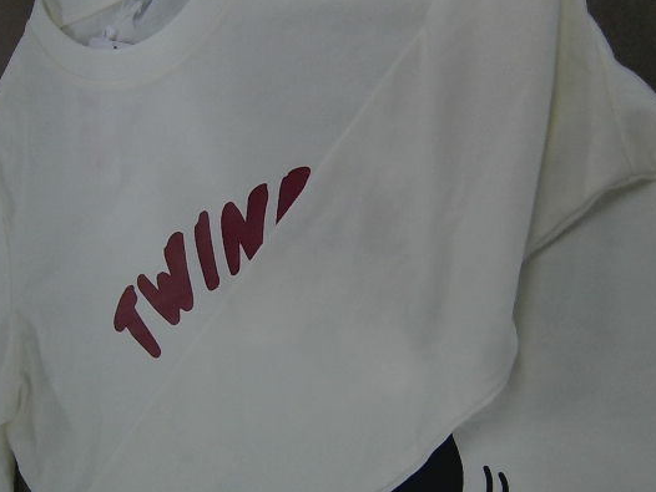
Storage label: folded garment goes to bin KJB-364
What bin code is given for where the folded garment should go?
The folded garment should go to bin KJB-364.
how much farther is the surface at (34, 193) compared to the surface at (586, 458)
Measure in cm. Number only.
16.1
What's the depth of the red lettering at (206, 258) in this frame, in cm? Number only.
34.0
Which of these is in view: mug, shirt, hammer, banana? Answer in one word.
Shirt
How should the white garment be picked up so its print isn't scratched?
Gently, by a plain edge
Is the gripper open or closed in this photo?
Can't tell, no gripper visible
